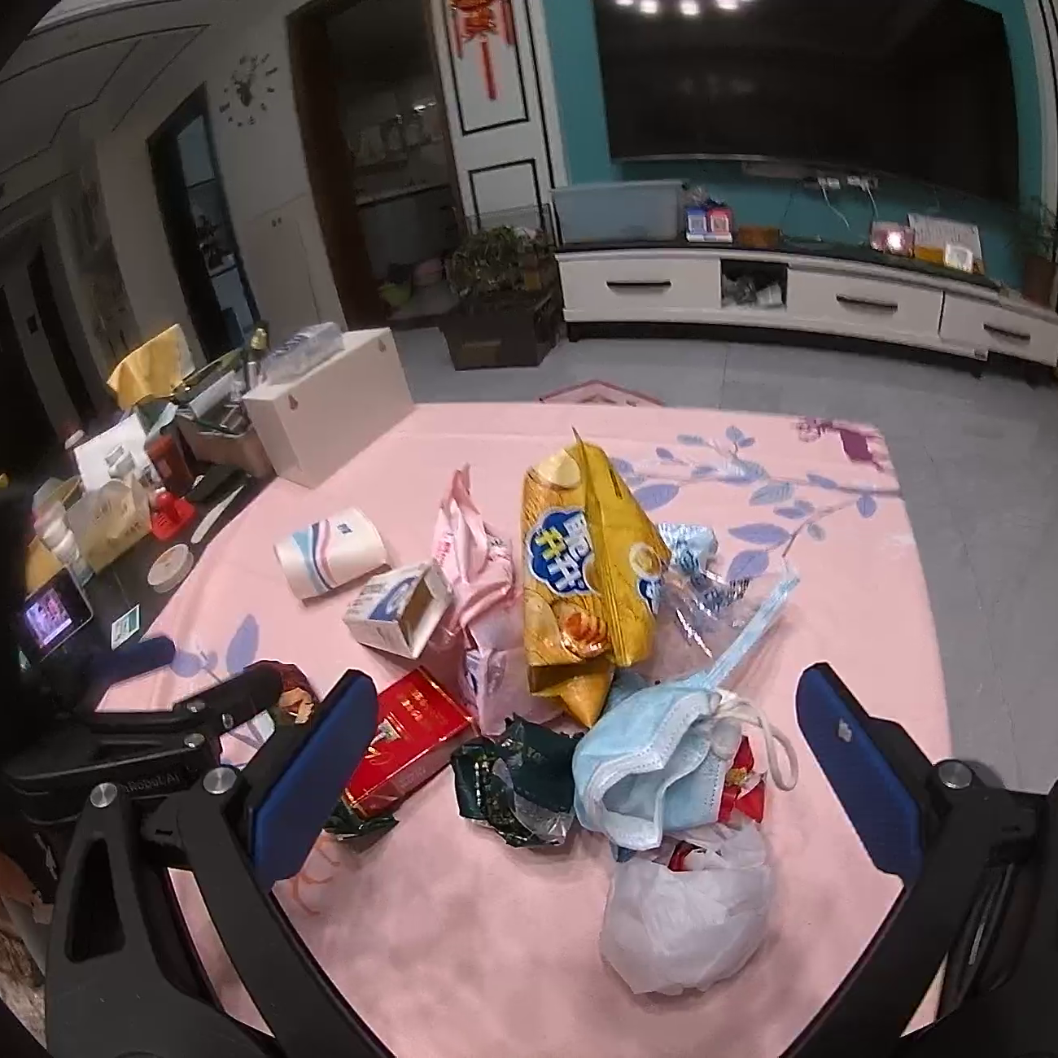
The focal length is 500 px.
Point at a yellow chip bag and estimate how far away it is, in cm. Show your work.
Position in the image: (596, 560)
Endpoints: (524, 582), (661, 582)
Apparent size = 661 - 524 = 137 px
Real size: about 6.4 cm
Distance = focal length * real size / apparent size = 500 * 6.4 / 137 = 23.4 cm
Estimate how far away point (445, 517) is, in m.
0.334
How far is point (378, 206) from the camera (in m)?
2.665
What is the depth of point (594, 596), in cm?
24.1
